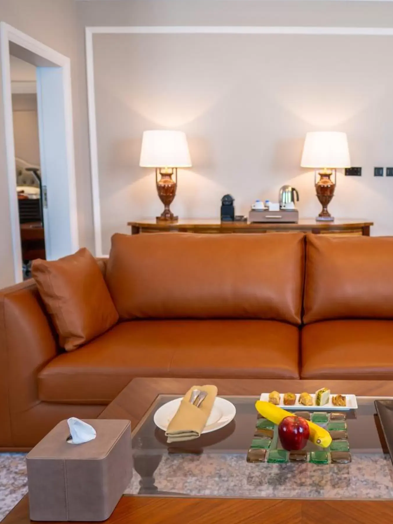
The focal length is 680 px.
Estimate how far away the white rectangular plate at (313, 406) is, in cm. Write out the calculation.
Opposite edges: (259, 399), (356, 399)
Real size: about 27.2 cm
Apparent size = 356 - 259 = 97 px
Distance from the camera = focal length * real size / apparent size = 680 * 27.2 / 97 = 190.7 cm
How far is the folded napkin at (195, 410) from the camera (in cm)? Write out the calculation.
Opposite edges: (208, 385), (178, 441)
Real size: about 16.0 cm
Apparent size = sqrt((208 - 178)^2 + (441 - 385)^2) = 64 px
Distance from the camera = focal length * real size / apparent size = 680 * 16.0 / 64 = 170.0 cm
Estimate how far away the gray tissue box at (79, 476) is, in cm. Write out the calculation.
Opposite edges: (26, 470), (132, 470)
Real size: about 19.3 cm
Apparent size = 132 - 26 = 106 px
Distance from the camera = focal length * real size / apparent size = 680 * 19.3 / 106 = 123.8 cm
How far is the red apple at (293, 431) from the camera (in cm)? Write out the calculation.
Opposite edges: (293, 415), (293, 451)
Real size: about 8.6 cm
Apparent size = 451 - 415 = 36 px
Distance from the camera = focal length * real size / apparent size = 680 * 8.6 / 36 = 162.4 cm
